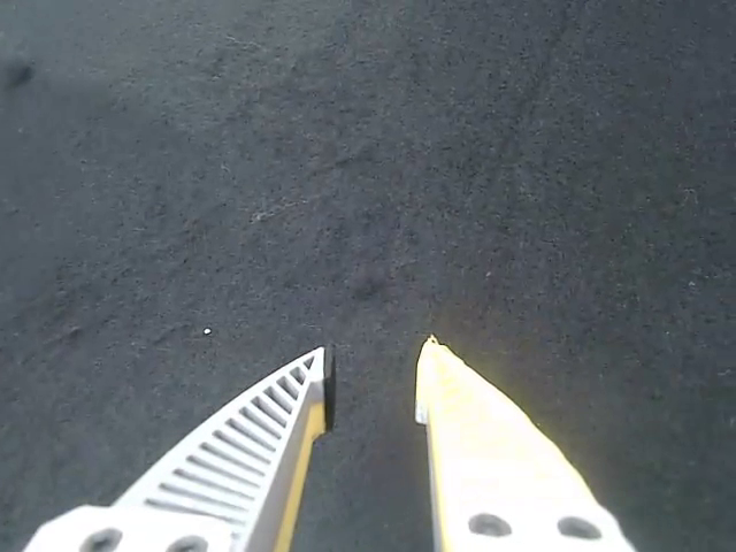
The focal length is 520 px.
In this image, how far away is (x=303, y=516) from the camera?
0.524ft

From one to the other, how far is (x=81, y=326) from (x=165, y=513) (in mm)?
137

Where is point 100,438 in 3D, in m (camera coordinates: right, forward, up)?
(-0.084, 0.174, -0.056)

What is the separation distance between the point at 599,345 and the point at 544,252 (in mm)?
38

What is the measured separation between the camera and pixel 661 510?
155mm

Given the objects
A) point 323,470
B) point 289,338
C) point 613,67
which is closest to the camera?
point 323,470

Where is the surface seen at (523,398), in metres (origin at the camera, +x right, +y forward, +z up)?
(0.055, 0.171, -0.042)

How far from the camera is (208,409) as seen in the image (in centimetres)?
17.5

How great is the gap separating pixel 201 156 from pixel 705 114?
0.21 meters

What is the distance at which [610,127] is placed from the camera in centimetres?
21.8

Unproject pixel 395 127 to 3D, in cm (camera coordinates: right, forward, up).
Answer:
(1.7, 22.4, 6.1)

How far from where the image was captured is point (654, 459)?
0.16 metres

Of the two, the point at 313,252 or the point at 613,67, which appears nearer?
the point at 313,252

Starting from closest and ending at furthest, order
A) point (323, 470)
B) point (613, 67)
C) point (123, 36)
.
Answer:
1. point (323, 470)
2. point (613, 67)
3. point (123, 36)

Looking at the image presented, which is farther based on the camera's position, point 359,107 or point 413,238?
point 359,107

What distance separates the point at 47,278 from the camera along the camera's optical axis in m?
0.20

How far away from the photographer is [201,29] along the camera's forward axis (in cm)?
25.7

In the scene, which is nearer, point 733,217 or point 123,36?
point 733,217

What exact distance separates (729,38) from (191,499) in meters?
0.29

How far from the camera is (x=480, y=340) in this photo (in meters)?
0.18

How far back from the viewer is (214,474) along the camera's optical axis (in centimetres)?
8.7

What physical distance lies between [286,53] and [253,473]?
21.0cm

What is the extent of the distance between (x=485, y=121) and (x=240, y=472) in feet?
0.60
